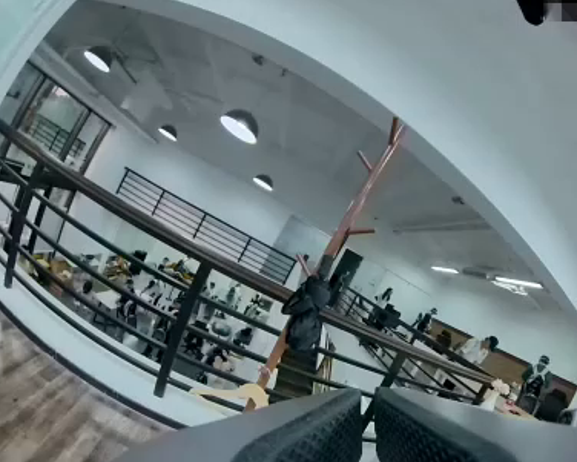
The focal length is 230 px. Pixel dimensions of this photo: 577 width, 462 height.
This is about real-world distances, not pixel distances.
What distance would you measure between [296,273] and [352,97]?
5.872 meters

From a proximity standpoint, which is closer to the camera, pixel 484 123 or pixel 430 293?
pixel 484 123

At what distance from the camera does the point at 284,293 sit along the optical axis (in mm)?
1290

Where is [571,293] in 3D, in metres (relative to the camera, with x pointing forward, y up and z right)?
(1.308, -0.581, 3.209)

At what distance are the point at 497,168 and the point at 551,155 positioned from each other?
81.6cm

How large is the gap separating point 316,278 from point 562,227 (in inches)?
108.70

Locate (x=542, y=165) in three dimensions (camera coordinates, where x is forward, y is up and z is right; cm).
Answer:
(129.8, 76.5, 218.6)

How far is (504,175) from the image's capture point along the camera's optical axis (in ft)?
4.362

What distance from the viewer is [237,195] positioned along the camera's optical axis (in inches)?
275.11

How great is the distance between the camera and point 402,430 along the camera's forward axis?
6.1 cm

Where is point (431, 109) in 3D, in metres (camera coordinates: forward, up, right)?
(1.322, 0.876, 0.891)

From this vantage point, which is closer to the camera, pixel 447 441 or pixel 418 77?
pixel 447 441

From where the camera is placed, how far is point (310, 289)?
0.630 meters

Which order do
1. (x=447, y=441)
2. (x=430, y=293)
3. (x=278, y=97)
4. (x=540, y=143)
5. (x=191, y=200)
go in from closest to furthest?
(x=447, y=441) → (x=540, y=143) → (x=278, y=97) → (x=430, y=293) → (x=191, y=200)

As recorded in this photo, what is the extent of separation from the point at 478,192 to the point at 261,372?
1802mm

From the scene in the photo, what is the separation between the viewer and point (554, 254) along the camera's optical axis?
4.352 ft

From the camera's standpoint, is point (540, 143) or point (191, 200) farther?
point (191, 200)

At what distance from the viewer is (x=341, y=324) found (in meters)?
1.296

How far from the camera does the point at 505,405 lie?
127.5cm

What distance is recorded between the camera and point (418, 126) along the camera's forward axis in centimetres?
132.2

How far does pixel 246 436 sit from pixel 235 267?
4.185ft

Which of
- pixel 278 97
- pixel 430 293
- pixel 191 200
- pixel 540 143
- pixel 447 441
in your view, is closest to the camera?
pixel 447 441

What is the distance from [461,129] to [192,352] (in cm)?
804.9
